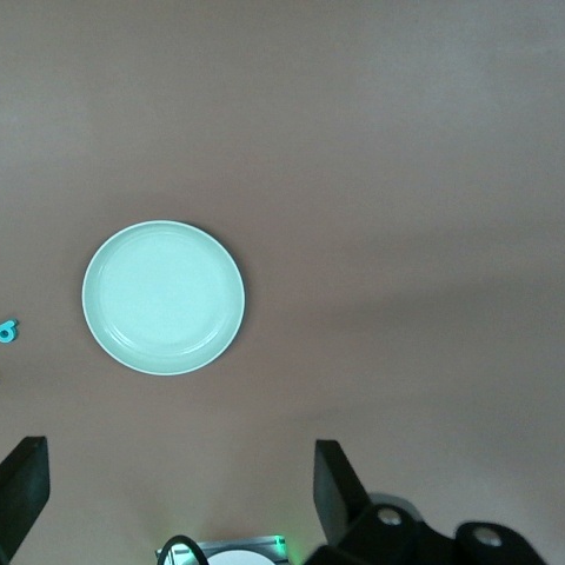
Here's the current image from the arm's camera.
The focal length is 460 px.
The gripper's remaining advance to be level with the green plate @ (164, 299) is 41.9 cm.
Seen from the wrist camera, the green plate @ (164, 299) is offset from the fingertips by 5.1 cm left.
